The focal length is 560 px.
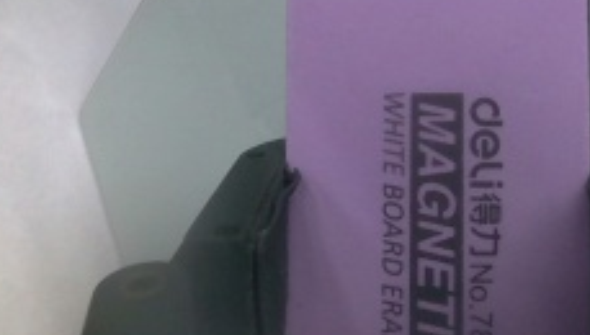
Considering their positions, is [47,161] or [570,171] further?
[47,161]

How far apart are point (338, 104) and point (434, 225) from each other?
0.025 metres

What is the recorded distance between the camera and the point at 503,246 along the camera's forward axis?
0.274ft

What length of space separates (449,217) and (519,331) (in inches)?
0.80

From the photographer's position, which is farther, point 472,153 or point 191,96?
point 191,96

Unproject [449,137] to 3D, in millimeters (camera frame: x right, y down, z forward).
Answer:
(25, -5, 86)

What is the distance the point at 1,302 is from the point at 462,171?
196 mm

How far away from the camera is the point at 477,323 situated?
84 mm

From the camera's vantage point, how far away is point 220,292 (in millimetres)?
76

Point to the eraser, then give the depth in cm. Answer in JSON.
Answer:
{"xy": [444, 158], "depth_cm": 8.6}

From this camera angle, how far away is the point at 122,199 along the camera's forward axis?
0.239 metres

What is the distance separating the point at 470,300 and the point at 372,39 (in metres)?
0.044

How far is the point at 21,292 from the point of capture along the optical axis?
0.226 meters

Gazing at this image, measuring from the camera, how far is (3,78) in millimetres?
278

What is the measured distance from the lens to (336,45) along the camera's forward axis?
0.299 ft

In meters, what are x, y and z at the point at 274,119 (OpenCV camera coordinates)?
(-0.005, -0.014, 0.168)

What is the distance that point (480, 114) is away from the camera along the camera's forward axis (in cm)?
8.5

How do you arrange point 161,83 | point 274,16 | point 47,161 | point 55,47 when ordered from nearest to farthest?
point 274,16 < point 161,83 < point 47,161 < point 55,47
